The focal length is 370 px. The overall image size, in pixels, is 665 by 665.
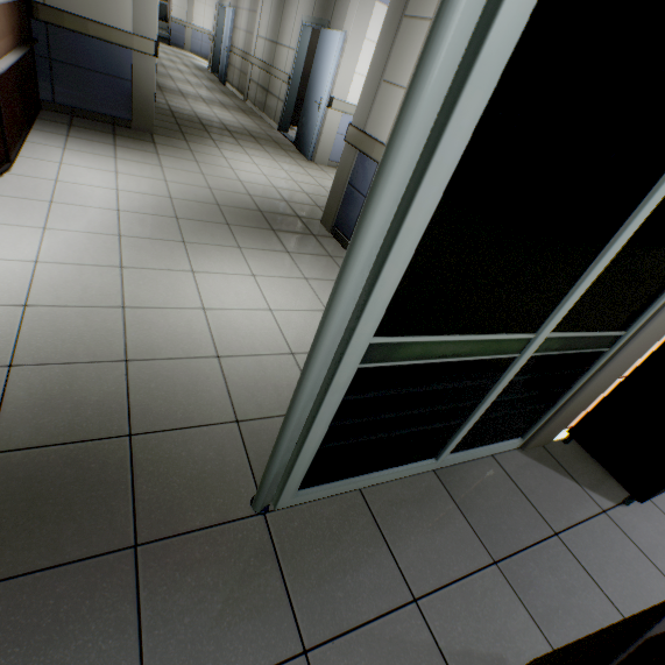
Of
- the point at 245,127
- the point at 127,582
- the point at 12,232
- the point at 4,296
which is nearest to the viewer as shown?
the point at 127,582

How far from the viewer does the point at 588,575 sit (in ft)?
6.21

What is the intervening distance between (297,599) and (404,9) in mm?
4445

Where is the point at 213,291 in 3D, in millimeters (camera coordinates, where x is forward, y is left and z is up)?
(2788, 904, 308)

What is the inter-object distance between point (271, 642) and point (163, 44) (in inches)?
932

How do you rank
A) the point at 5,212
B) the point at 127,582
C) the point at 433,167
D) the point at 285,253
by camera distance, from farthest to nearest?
the point at 285,253 > the point at 5,212 > the point at 127,582 > the point at 433,167

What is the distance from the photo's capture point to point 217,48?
46.1 feet

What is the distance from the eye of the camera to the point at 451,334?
1.33 m

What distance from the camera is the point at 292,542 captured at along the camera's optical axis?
1.54 m

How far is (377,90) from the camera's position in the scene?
3.75m

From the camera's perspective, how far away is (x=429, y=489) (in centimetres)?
199

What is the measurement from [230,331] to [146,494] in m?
1.20

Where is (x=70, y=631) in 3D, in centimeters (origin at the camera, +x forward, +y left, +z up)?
(110, 81, -92)

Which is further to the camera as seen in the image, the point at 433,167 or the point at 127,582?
the point at 127,582

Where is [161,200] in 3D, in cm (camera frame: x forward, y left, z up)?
(377, 176, 135)

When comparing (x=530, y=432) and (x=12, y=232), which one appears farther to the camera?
(x=12, y=232)

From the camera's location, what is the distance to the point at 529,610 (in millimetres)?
1645

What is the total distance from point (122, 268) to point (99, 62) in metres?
4.09

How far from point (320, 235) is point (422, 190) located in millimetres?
3660

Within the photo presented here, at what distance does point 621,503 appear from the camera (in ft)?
7.86

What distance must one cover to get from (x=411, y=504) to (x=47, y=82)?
21.2 feet

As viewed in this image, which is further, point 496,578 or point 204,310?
point 204,310

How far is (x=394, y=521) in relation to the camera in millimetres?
1769
